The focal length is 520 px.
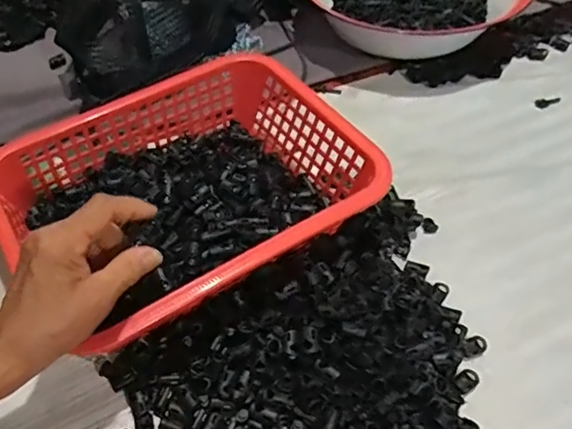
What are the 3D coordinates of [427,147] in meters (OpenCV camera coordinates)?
(0.144, -0.069, 0.596)

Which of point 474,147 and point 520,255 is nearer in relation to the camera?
point 520,255

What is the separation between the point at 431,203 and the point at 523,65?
0.260m

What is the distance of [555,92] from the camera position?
26.26 inches

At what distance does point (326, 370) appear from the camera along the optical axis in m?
0.390

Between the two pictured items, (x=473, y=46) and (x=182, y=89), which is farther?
(x=473, y=46)

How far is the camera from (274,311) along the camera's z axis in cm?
41.1

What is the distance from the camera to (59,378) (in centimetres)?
38.0

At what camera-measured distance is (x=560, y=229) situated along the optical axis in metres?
0.541

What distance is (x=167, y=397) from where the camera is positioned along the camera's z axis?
37.5 cm

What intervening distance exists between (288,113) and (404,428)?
0.295 metres

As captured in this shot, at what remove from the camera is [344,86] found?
64.2 cm

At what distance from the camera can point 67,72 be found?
0.596 m

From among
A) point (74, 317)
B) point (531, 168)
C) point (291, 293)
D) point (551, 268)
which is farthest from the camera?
point (531, 168)

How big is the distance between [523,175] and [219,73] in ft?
1.064

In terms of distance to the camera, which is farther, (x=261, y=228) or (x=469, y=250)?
(x=469, y=250)

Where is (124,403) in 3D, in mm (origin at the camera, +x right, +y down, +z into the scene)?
(-123, 145, 375)

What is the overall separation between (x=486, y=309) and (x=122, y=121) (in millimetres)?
361

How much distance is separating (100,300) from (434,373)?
0.844 ft

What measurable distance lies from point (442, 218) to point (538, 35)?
1.088 feet

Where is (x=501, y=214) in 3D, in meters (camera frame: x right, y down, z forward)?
(0.198, 0.002, 0.546)

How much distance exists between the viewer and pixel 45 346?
276 millimetres

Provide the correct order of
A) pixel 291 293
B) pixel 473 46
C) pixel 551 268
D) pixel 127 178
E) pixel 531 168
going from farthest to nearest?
pixel 473 46
pixel 531 168
pixel 551 268
pixel 127 178
pixel 291 293
